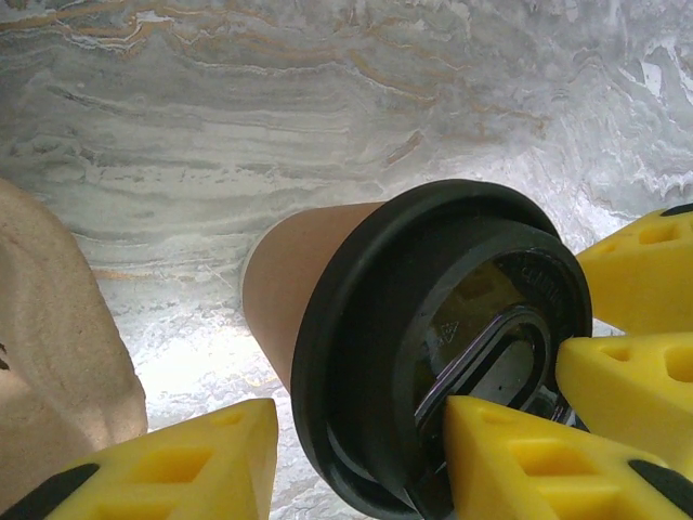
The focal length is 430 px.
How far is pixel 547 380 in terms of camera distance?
11.0 cm

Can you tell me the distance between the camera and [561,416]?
11.4cm

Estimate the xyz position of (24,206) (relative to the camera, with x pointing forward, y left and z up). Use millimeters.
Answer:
(86, 67, 11)

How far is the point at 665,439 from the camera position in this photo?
0.274ft

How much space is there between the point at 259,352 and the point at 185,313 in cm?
3.6

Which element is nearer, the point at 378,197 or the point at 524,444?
the point at 524,444

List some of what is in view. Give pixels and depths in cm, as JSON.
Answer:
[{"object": "lid", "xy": [433, 347], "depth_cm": 8.8}]

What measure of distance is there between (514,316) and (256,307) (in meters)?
0.09

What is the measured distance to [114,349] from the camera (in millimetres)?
100

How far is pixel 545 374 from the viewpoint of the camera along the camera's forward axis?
0.11m

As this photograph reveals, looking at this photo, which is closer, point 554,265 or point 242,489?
point 242,489

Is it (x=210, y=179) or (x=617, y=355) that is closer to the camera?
(x=617, y=355)

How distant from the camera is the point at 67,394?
0.321ft

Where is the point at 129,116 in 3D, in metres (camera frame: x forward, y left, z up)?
(0.141, 0.075, 0.048)

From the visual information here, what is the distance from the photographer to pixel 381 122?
7.64 inches

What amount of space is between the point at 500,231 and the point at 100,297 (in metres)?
0.09

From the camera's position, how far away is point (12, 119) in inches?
4.95

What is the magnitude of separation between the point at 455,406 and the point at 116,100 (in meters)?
0.14
